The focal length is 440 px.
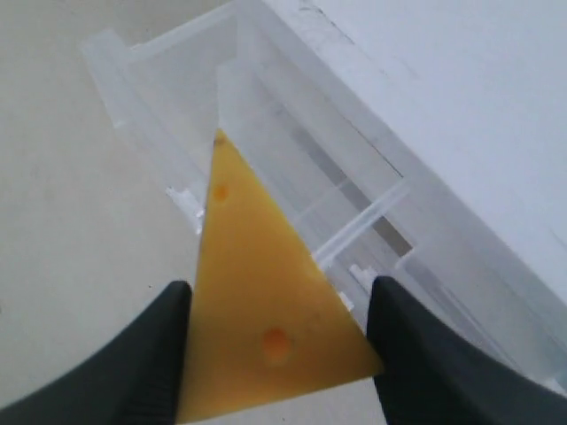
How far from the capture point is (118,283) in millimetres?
376

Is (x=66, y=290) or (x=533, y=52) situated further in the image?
(x=66, y=290)

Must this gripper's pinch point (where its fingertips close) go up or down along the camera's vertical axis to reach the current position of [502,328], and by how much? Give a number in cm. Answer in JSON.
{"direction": "down", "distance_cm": 3.6}

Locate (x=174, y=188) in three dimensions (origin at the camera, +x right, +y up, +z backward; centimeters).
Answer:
(-5.3, 0.3, -21.8)

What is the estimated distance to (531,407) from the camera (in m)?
0.06

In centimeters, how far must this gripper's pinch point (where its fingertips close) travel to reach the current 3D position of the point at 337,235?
7.1

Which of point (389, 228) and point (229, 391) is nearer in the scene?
point (229, 391)

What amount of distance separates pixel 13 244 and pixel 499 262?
0.38 meters

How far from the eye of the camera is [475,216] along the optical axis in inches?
6.73

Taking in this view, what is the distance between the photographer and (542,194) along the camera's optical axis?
0.585 ft

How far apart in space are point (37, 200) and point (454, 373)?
1.356 feet

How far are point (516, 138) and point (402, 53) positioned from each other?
0.06 meters

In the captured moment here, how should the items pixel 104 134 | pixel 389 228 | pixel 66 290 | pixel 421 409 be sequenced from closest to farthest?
pixel 421 409 < pixel 389 228 < pixel 66 290 < pixel 104 134

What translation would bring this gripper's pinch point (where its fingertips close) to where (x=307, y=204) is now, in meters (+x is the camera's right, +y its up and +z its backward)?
(0.020, 0.025, -0.204)

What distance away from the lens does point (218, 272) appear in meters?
0.10

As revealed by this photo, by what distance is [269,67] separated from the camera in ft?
0.92

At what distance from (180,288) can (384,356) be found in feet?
0.17

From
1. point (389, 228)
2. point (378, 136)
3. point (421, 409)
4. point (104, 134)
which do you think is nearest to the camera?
point (421, 409)

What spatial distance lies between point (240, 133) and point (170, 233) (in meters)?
0.12

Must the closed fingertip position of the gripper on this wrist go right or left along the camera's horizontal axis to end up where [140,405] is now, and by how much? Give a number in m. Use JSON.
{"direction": "left", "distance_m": 0.024}

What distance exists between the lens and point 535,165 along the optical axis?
18.5 centimetres

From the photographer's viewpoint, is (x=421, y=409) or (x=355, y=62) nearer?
(x=421, y=409)

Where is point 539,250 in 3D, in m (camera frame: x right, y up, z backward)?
(0.097, -0.021, -0.166)

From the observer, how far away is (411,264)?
0.816 ft

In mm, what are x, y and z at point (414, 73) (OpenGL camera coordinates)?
(61, 55, -201)

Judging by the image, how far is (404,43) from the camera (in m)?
0.21

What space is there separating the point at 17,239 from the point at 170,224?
13.0 centimetres
